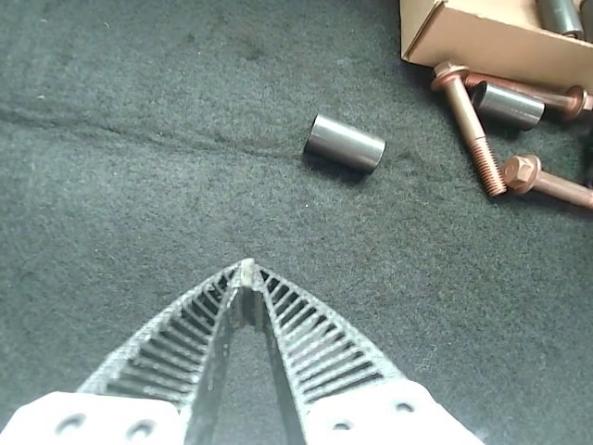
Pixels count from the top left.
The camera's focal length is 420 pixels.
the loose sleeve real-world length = 0.033 m
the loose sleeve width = 0.017 m
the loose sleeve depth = 0.184 m
